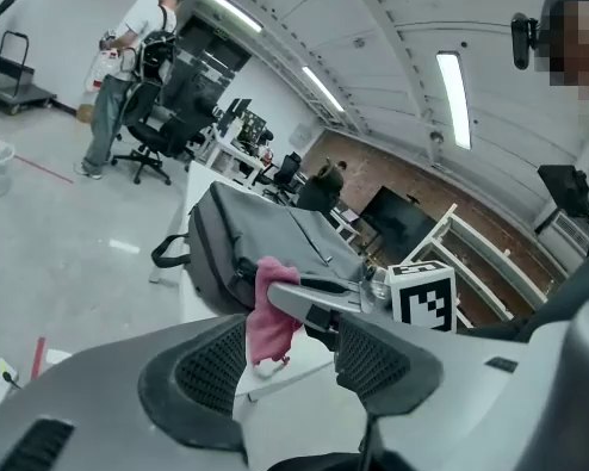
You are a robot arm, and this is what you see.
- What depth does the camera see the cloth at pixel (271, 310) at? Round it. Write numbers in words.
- twenty centimetres
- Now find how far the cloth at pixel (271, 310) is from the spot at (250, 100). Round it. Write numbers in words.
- two hundred thirty-three centimetres
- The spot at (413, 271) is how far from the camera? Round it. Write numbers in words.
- sixteen centimetres
